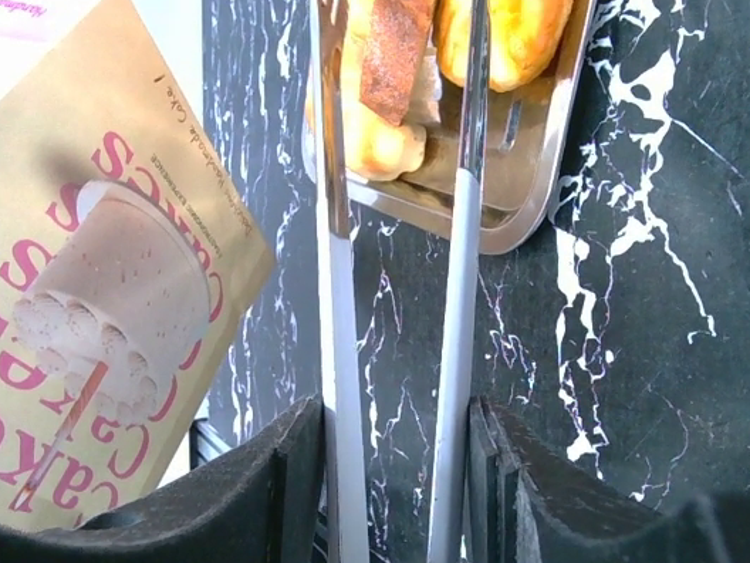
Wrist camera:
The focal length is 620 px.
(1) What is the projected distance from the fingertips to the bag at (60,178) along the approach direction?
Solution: 5.6 in.
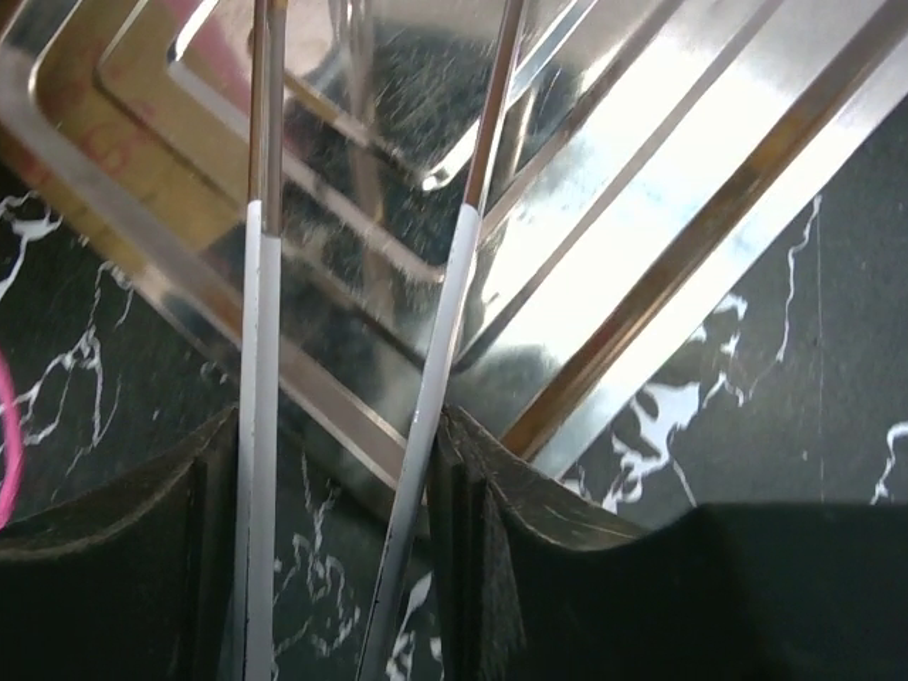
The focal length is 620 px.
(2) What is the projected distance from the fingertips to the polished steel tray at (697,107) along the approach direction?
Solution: 3.3 in.
